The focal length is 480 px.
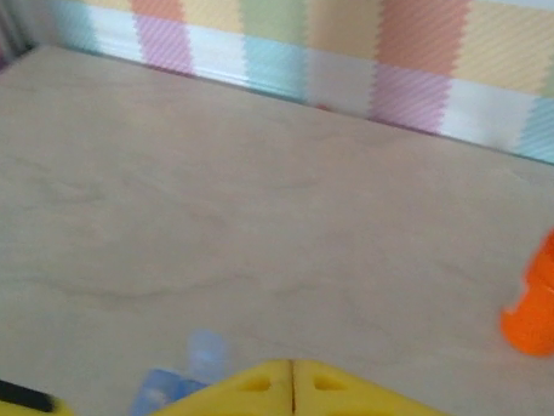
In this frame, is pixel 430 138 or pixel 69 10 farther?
pixel 69 10

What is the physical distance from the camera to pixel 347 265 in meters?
0.455

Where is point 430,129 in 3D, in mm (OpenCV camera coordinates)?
(187, -96, 575)

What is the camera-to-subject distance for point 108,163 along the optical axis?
57.1 cm

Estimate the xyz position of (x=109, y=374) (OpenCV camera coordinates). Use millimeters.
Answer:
(-139, 138, 395)

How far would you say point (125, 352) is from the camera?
1.335ft

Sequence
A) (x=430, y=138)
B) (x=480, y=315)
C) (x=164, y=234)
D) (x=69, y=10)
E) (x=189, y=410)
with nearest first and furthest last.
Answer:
(x=189, y=410)
(x=480, y=315)
(x=164, y=234)
(x=430, y=138)
(x=69, y=10)

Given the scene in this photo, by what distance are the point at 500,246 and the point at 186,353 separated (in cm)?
31.1

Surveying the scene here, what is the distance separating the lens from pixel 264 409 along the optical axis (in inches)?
2.79

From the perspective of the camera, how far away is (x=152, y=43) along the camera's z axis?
686 millimetres

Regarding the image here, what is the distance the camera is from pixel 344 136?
58.1 centimetres

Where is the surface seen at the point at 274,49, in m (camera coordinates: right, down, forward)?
(-0.003, -0.200, 0.598)

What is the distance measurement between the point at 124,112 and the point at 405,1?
1.243 feet

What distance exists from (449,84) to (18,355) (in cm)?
50.5

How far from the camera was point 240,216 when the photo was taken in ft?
1.654

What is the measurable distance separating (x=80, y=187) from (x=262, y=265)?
0.241 m

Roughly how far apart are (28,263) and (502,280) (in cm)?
45.8

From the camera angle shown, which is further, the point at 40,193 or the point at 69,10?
the point at 69,10

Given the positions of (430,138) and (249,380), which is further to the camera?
(430,138)

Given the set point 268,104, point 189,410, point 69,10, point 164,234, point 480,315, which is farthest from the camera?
point 69,10

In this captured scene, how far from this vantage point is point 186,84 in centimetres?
67.6

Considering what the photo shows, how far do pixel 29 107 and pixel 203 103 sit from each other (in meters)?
0.243

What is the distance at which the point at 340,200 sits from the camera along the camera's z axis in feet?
1.678
